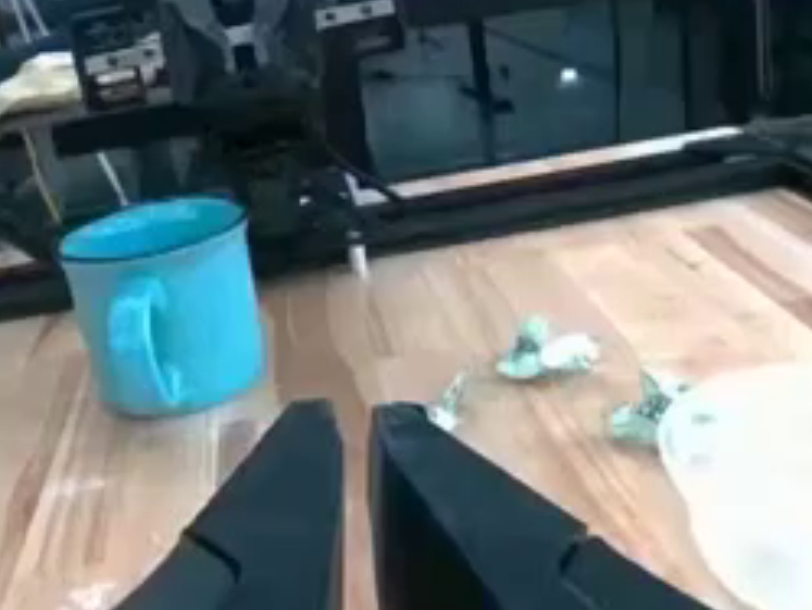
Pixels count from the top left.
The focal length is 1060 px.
- Any idea how wide the teal mug is?
- Around 0.094 m, I'd say.
- What's the range from the camera to the teal mug?
- Around 0.533 m.
